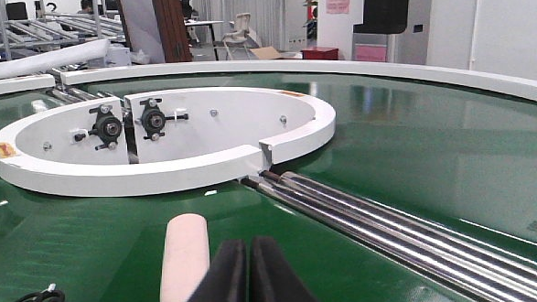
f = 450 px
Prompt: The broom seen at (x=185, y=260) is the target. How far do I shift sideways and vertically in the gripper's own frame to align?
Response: left by 1.8 in and down by 5.4 in

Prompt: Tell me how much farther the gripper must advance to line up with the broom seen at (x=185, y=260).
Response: 8.1 in

